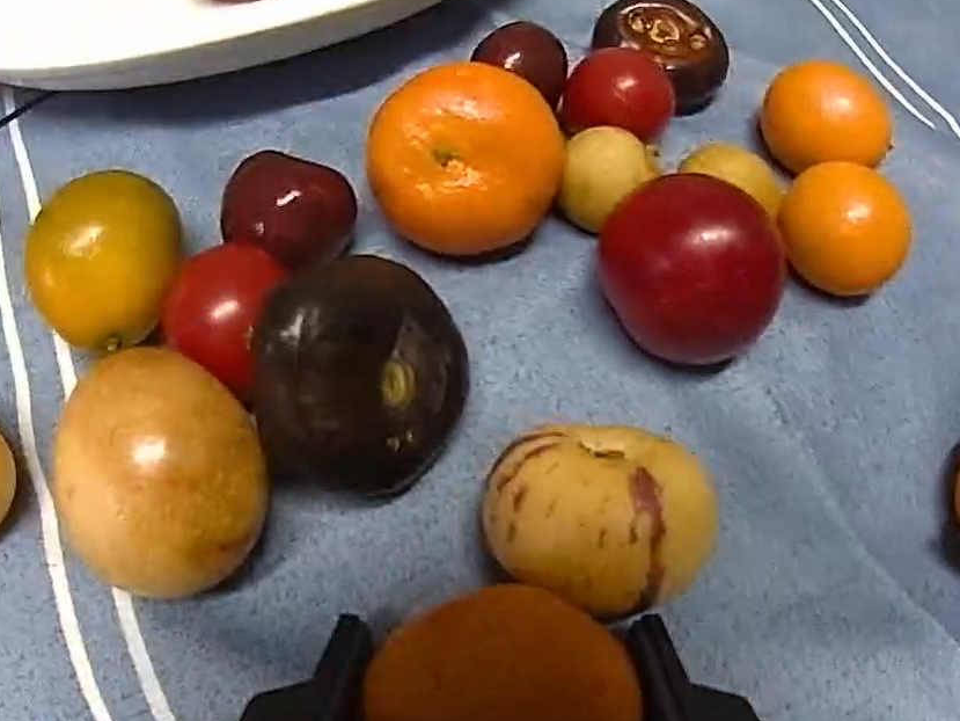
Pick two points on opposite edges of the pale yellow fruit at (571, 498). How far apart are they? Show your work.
Real size ≈ 4.0 cm
Endpoints: (496, 463), (705, 562)
Apparent size = √((705 - 496)² + (562 - 463)²) = 231 px
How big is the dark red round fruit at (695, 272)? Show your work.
Real size ≈ 4.0 cm
Endpoints: (639, 187), (745, 348)
Apparent size = √((745 - 639)² + (348 - 187)²) = 193 px
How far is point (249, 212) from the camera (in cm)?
14.3
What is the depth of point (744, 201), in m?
0.135
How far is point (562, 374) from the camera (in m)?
0.155
